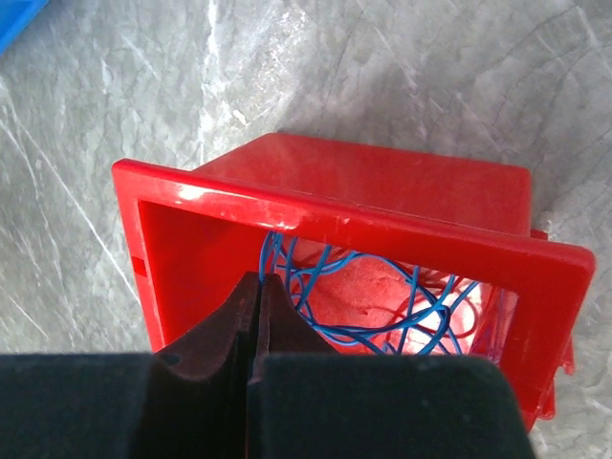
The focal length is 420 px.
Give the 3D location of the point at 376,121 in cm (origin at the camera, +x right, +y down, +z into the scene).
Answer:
(2.6, -4.1, 15.9)

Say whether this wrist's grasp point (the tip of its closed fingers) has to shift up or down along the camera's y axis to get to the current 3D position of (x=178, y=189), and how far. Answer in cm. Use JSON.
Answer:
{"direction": "up", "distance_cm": 2.9}

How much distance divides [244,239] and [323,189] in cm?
6.7

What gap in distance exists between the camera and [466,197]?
11.7 centimetres

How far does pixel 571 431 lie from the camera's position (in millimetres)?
181

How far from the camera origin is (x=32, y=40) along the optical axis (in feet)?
0.727

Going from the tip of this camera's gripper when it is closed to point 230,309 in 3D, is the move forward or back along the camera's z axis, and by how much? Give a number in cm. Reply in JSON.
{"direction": "back", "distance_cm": 4.6}

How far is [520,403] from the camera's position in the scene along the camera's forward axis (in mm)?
93

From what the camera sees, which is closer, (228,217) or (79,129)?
(228,217)

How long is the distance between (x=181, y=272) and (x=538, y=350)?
4.25 inches

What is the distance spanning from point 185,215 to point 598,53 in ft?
0.438

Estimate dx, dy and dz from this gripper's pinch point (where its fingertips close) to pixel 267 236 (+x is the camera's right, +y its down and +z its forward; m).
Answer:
(-0.002, -0.015, 0.037)

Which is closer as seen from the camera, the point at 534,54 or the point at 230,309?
the point at 230,309

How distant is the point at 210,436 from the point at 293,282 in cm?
15.0

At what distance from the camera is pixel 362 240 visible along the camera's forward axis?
9.4cm

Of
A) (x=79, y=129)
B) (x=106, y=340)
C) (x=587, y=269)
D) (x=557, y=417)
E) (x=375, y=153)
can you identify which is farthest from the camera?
(x=106, y=340)

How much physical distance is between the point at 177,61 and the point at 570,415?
22.9 centimetres

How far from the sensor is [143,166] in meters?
0.114

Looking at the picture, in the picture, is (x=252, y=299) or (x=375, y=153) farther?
(x=375, y=153)

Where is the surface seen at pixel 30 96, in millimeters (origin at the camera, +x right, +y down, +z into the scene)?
(-171, -83, 243)

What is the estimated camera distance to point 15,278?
0.365 m

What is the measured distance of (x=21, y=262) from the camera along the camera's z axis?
34.6cm

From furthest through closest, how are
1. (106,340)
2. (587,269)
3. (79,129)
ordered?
(106,340), (79,129), (587,269)

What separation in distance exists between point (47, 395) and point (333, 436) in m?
0.021

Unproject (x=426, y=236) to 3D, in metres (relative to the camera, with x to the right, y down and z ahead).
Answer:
(0.024, 0.001, 0.086)

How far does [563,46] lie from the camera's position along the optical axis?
0.414 ft

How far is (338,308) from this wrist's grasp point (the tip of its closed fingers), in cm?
6.6
